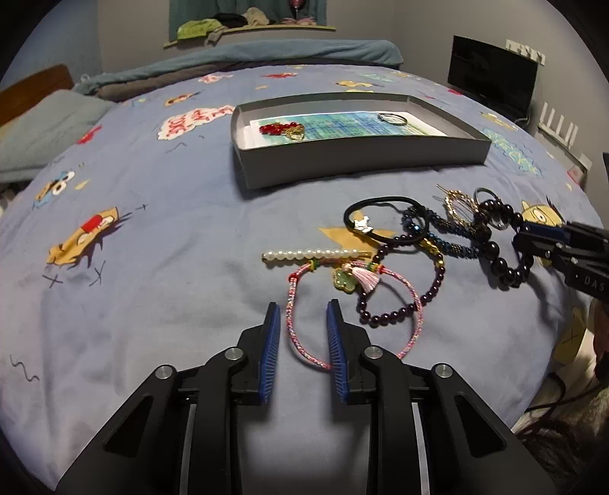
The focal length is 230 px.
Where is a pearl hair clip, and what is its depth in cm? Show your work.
Pixel: (309, 253)
Opposite edges: (261, 256), (371, 253)
Size in pixels = √((371 - 261)² + (256 - 253)²) = 110 px
Physical size ≈ 6.8 cm
Distance = focal length × physical size / size in pixels = 230 × 6.8 / 110 = 14.2 cm
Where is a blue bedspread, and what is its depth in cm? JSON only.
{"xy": [132, 269], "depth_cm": 12.5}
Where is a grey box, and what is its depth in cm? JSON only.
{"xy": [276, 164], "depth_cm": 16.9}
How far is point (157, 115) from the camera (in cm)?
40.2
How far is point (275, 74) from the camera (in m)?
0.658
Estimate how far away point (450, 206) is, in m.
0.161
